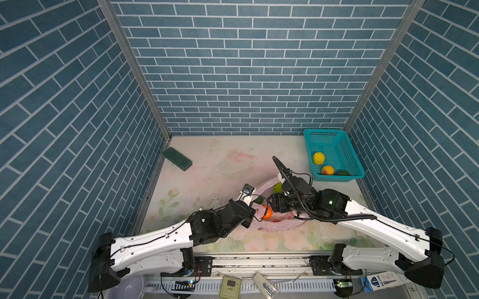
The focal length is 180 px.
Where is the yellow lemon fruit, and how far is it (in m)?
(318, 157), 1.054 m
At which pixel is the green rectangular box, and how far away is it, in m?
(182, 162), 1.101 m
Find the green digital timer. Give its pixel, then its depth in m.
(231, 287), 0.691 m
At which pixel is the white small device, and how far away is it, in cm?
(267, 288), 68.8 cm
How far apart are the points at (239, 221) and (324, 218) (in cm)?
23.1
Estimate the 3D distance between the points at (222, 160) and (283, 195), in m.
0.567
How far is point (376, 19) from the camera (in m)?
0.770
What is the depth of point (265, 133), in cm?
127.5
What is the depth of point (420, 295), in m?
0.705
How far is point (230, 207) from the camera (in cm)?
51.1
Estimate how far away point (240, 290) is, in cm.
70.1
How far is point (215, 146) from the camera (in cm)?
119.3
